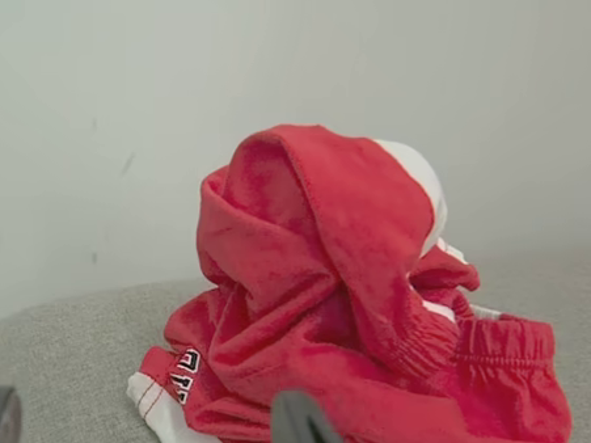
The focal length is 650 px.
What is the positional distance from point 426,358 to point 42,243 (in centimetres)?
47.0

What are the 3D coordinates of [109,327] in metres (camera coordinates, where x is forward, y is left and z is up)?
(0.332, 0.099, -0.054)

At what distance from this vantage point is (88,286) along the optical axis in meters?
0.627

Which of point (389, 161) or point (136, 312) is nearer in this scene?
point (389, 161)

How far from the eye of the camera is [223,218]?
0.237m

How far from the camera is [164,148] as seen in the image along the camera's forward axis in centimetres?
61.3

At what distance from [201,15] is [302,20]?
0.313 feet

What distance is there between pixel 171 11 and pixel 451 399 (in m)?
0.449

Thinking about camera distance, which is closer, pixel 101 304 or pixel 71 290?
pixel 101 304

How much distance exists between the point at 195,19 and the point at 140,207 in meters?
0.170

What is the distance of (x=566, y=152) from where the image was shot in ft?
2.777

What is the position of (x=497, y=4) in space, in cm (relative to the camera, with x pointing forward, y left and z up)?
(71.8, -18.3, 19.9)

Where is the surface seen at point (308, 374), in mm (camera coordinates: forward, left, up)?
(210, -4, -49)

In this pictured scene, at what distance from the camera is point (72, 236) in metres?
0.599

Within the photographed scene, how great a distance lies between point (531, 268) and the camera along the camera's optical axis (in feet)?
1.506

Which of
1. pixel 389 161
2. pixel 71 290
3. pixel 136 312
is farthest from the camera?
pixel 71 290

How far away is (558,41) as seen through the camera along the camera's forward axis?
2.537ft

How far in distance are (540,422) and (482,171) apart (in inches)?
23.14

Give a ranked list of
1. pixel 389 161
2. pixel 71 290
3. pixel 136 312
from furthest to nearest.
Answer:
pixel 71 290, pixel 136 312, pixel 389 161

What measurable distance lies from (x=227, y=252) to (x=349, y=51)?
1.527 ft

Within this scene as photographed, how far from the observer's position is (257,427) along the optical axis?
22.1 cm

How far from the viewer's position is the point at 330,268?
21.7 cm
